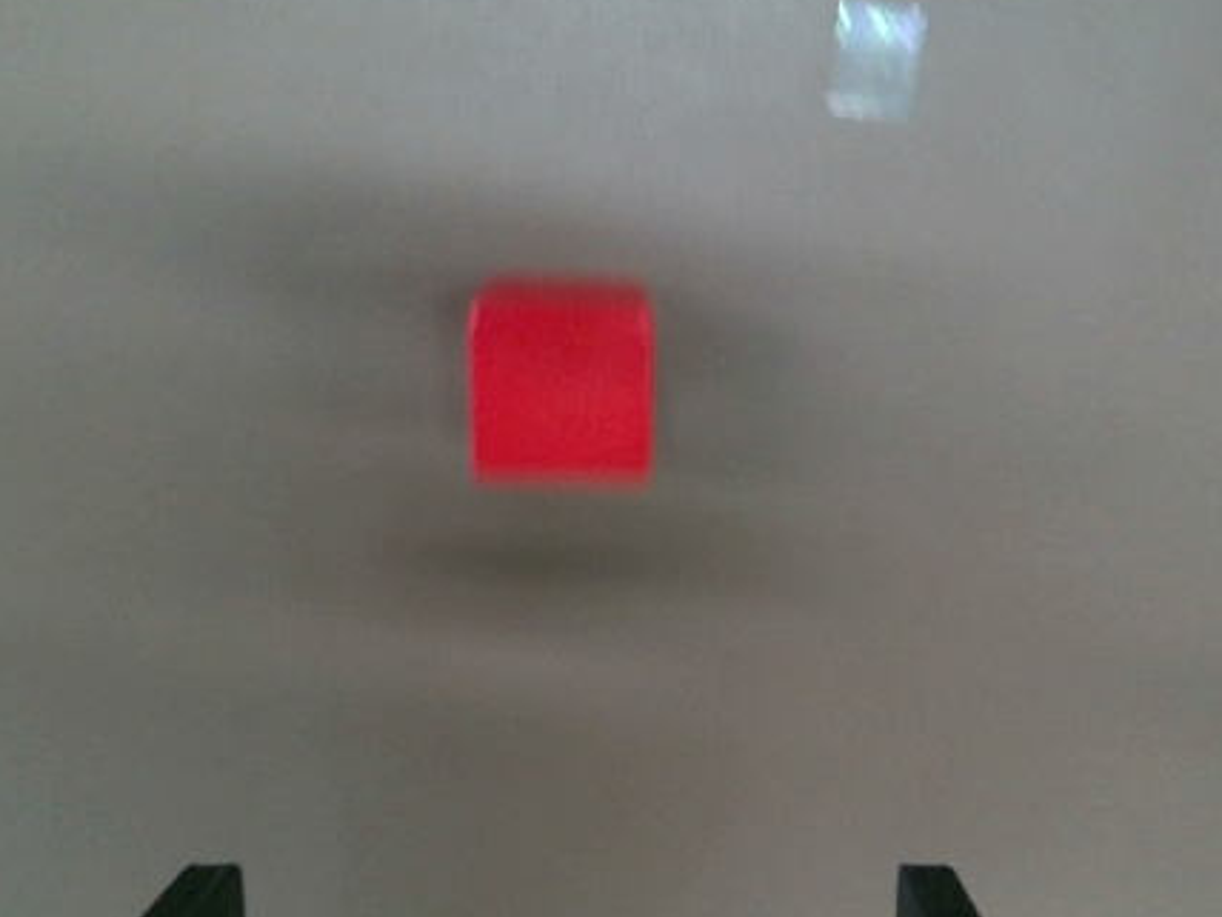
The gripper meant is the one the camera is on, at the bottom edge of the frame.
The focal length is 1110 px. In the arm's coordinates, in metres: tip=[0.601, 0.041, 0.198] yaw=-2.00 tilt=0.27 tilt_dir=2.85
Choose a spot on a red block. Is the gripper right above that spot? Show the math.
Red block: at (566, 384)
Spot straight below the gripper: (583, 451)
Offset right in the image ~ -0.003 m
Offset up in the image ~ 0.035 m
Image right, in the arm's axes = (cos(yaw), sin(yaw)) = (cos(-2.00), sin(-2.00)) = (-0.416, -0.909)
Image up, in the arm's axes = (-sin(yaw), cos(yaw)) = (0.909, -0.416)
Move = offset right * image right + offset up * image up = -0.003 * (-0.416, -0.909) + 0.035 * (0.909, -0.416) = (0.033, -0.012) m
New position = tip + move = (0.601, 0.041) + (0.033, -0.012) = (0.634, 0.029) m
Distance to move = sqrt(0.033**2 + (-0.012)**2) = 0.035 m
Lined up (within 0.02 m)? 0.035 >= 0.02, so no
